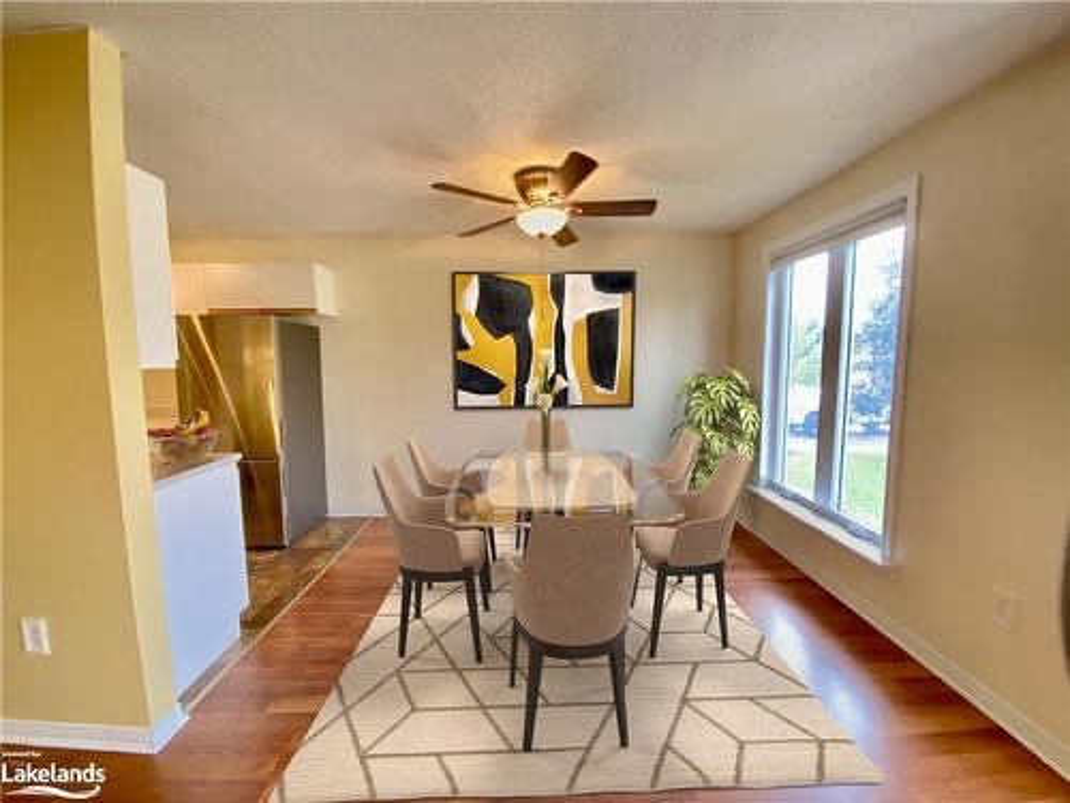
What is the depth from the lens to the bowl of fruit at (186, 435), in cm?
224.0
